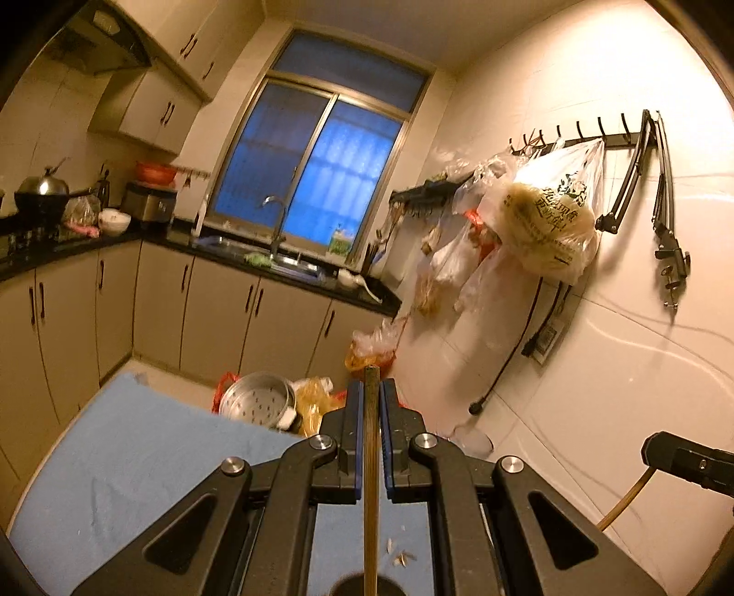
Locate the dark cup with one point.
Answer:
(357, 587)

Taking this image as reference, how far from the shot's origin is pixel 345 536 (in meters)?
0.307

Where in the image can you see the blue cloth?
(137,458)

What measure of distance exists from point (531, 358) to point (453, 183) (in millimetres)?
689

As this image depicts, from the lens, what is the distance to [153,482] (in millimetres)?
245

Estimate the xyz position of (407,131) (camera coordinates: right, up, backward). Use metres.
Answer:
(0.284, 1.298, -1.670)

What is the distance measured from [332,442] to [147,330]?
168.4cm

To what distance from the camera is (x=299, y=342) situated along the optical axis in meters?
1.410

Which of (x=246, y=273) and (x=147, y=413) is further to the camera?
(x=246, y=273)

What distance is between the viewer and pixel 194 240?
1297mm

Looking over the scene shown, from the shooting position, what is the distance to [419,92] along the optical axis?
5.285 ft

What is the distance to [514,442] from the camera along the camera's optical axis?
1.720 feet

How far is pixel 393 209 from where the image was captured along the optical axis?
1710 millimetres

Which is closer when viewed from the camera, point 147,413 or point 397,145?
point 147,413

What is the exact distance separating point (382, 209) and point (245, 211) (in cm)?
95.1

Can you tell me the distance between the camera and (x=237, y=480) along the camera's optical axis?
0.061 meters

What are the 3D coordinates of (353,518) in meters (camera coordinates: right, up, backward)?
(-0.019, -0.304, -0.343)

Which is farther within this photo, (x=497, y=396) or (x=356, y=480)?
(x=497, y=396)

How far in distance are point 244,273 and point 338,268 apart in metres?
0.729
